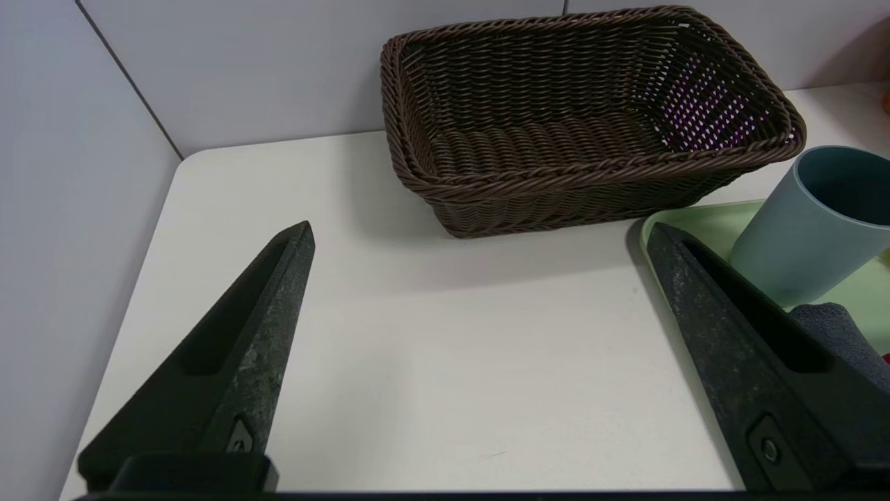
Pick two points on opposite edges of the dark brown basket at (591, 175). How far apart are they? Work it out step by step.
True span ≈ 29.6 cm
Opposite edges: (387, 138), (786, 96)
Span in pixels = sqrt((786 - 387)^2 + (138 - 96)^2) = 401 px
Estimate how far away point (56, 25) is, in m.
0.334
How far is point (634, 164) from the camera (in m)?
0.300
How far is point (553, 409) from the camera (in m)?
0.301
